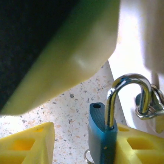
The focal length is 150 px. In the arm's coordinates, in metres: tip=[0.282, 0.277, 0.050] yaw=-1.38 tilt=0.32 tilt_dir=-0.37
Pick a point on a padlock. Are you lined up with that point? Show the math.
Padlock: at (102, 136)
Where the gripper would land: (79, 129)
Offset right in the picture ≈ 0.004 m
Offset up in the picture ≈ 0.015 m, after correcting for the viewing angle (in raw pixels, the point is below the landing spot)
Picture right, in the arm's axes = (cos(yaw), sin(yaw)) = (cos(-1.38), sin(-1.38)) = (0.190, -0.982)
Picture up, in the arm's axes = (-sin(yaw), cos(yaw)) = (0.982, 0.190)
Move = offset right × picture right + offset up × picture up = 0.004 × (0.190, -0.982) + 0.015 × (0.982, 0.190) = (0.015, -0.001) m
Target = tip + move = (0.282, 0.277) + (0.015, -0.001) = (0.297, 0.276) m
Length of the move = √(0.015² + (-0.001)²) = 0.015 m
Lined up (within 0.02 m)? 0.015 < 0.02, so yes
